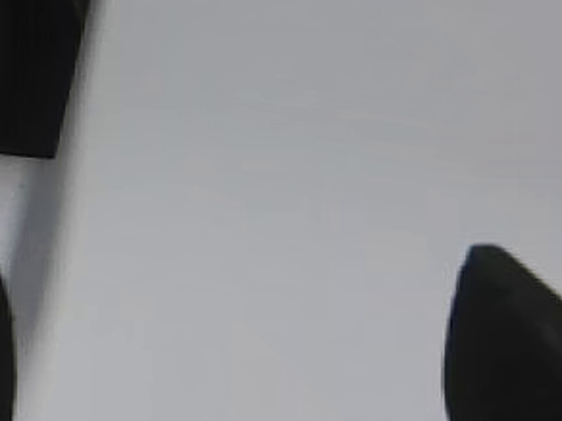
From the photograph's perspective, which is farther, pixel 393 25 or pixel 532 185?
pixel 393 25

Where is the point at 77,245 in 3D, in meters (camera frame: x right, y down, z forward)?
(-0.081, 0.014, 0.375)

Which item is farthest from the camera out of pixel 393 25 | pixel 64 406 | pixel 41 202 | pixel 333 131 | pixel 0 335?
pixel 393 25

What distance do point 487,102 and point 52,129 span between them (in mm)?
195

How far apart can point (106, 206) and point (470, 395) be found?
28.5 cm

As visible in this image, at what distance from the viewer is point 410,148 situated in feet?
1.362

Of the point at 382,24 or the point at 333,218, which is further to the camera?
the point at 382,24

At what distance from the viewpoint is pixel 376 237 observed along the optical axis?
1.280 ft

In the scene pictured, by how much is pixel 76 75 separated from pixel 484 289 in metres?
0.338

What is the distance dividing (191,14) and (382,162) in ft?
0.388

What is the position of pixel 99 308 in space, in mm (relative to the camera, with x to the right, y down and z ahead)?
(-69, 37, 362)

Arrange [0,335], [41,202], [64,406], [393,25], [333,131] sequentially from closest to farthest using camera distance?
[0,335]
[64,406]
[41,202]
[333,131]
[393,25]

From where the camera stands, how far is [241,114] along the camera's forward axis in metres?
0.416

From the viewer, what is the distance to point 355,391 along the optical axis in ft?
1.168

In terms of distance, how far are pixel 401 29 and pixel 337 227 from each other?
11.7 cm

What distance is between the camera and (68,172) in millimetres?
392

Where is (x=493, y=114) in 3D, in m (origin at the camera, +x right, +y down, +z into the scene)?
(0.096, -0.044, 0.429)

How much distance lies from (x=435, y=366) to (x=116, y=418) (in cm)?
12.0

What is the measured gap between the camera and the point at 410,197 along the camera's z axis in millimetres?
402

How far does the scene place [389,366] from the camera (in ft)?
1.190

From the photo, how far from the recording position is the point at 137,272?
1.219 feet

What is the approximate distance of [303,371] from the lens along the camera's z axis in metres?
0.358

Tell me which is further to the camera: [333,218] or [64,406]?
[333,218]
